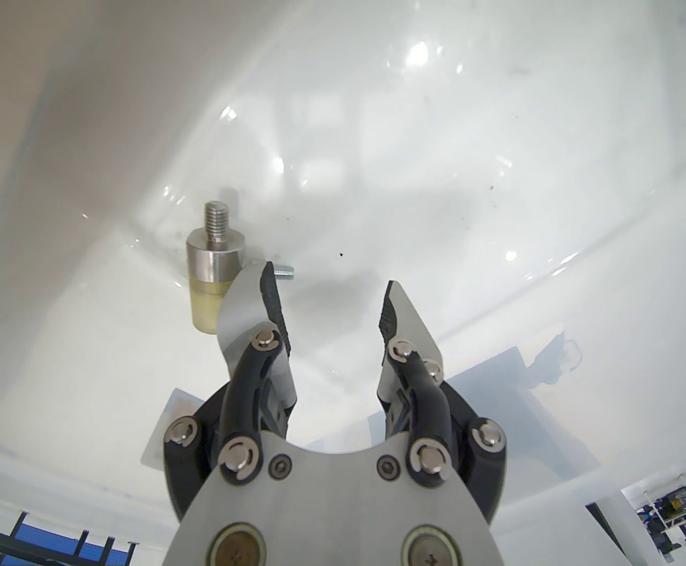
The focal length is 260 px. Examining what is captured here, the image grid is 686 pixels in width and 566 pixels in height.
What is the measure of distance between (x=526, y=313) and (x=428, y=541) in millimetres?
163

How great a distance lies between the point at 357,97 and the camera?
0.09 m

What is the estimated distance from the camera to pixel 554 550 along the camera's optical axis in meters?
0.20

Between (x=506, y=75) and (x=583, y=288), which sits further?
(x=583, y=288)

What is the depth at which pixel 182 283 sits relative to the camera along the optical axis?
5.20 inches

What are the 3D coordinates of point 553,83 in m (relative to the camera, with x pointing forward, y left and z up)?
(0.094, -0.088, 0.083)

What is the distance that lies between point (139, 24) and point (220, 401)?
12.5 centimetres

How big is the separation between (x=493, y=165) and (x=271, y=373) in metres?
0.13

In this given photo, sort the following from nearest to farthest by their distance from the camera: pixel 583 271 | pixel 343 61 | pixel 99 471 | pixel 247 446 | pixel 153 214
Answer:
1. pixel 247 446
2. pixel 343 61
3. pixel 153 214
4. pixel 583 271
5. pixel 99 471

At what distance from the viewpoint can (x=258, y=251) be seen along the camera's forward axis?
4.91 inches

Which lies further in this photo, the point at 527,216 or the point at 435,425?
the point at 527,216

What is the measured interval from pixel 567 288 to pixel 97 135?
0.25 metres

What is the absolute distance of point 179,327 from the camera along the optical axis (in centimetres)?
14.7

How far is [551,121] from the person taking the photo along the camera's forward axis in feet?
0.33

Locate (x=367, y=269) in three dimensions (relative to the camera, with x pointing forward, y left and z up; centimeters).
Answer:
(13.5, -1.8, 1.0)

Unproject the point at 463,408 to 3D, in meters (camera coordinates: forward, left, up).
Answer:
(0.079, -0.041, -0.037)

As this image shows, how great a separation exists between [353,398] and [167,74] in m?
0.21

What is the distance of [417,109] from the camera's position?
9.7cm

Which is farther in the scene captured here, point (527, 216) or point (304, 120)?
point (527, 216)

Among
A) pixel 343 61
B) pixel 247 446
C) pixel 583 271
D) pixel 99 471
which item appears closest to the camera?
pixel 247 446

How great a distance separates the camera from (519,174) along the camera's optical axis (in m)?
0.11

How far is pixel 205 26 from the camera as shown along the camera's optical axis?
0.256 feet

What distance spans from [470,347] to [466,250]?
3.17 inches
